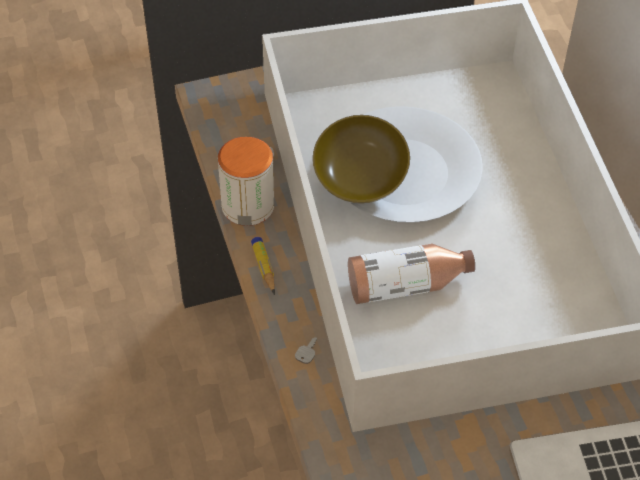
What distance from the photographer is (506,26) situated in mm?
1919

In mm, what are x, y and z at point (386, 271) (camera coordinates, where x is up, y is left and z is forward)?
(-41, -86, 1647)

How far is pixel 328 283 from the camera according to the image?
5.154 ft

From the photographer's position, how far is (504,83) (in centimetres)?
194.7

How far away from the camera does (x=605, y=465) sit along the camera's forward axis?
153.0cm

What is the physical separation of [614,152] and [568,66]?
7.54 inches

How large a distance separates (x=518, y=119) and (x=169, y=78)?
609 mm

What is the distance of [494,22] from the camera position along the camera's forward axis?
190.7 cm

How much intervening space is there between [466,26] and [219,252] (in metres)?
0.84

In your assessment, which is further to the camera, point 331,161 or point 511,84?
point 511,84

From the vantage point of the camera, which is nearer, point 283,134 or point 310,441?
point 310,441

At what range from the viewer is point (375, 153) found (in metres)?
1.80

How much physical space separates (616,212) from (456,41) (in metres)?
0.42

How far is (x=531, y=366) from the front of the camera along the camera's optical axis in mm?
1538

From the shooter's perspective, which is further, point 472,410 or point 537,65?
point 537,65

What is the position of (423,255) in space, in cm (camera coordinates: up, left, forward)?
(-2.0, -13.5, 165.9)

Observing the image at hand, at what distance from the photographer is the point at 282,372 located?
5.327ft
